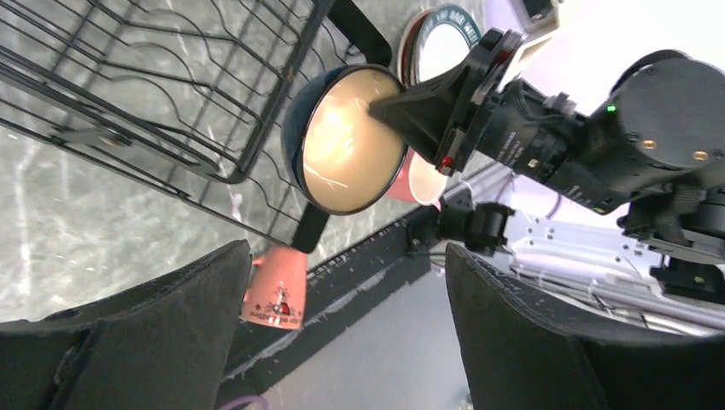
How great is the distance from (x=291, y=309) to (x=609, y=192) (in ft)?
1.061

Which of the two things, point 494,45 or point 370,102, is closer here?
point 494,45

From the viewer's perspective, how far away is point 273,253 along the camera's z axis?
0.433 metres

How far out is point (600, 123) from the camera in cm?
20.2

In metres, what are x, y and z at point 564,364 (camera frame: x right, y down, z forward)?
(0.034, 0.026, 0.061)

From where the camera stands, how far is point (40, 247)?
0.314m

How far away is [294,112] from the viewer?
10.74 inches

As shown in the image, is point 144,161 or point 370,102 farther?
point 144,161

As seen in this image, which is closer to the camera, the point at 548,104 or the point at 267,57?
the point at 548,104

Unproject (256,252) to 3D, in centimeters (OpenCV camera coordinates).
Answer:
(-13.0, 5.8, 45.4)

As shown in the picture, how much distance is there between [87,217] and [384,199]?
0.390 metres

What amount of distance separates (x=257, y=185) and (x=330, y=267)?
0.546ft

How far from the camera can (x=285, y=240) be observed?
48.2 centimetres

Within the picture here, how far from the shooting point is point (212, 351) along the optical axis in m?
0.111

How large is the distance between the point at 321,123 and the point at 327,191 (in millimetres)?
57

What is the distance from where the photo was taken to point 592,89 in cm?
69.7

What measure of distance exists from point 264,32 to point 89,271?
12.22 inches

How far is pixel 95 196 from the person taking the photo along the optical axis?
33.6cm

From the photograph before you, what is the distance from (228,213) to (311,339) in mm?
220

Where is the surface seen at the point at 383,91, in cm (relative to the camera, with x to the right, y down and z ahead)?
(1.7, -9.6, 31.5)

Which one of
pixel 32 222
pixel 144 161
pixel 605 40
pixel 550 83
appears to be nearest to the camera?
pixel 32 222

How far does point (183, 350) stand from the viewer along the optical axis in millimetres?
93

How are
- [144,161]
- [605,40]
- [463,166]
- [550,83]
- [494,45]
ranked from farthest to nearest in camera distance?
[550,83] > [605,40] > [144,161] > [463,166] > [494,45]
